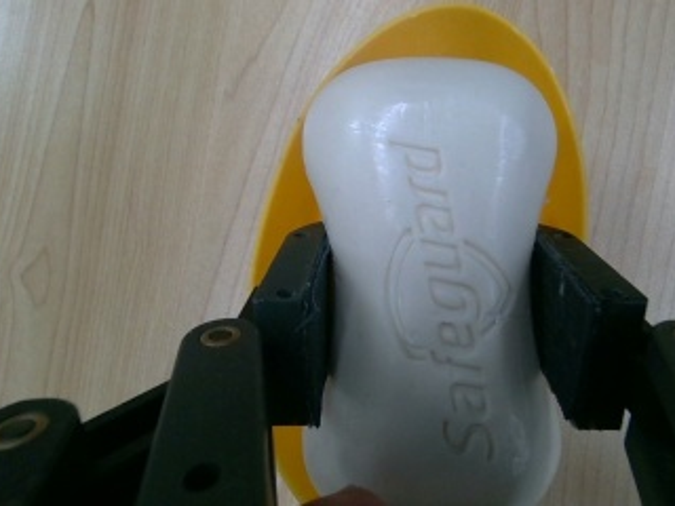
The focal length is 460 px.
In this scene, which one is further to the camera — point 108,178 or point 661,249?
point 108,178

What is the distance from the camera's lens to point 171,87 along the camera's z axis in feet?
0.549

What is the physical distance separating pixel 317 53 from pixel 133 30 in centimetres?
6.6

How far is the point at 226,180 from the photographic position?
16.5 centimetres

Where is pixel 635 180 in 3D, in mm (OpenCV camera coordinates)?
(102, -25, 146)

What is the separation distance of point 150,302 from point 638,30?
19.3cm

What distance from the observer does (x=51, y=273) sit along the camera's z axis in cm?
17.4

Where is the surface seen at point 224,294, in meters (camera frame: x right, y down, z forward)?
(-0.039, 0.014, 0.166)

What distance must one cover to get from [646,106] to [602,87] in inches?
0.64

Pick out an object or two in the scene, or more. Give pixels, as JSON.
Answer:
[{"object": "yellow oval soap dish", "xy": [570, 180]}]

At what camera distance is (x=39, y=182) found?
0.174 metres

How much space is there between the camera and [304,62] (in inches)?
6.33

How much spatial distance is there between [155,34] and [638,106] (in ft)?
0.556

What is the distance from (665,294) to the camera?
0.145 m

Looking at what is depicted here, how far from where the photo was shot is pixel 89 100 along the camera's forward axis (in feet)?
0.562

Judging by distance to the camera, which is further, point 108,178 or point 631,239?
point 108,178

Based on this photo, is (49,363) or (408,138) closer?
(408,138)

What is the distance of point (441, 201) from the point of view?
0.265 feet
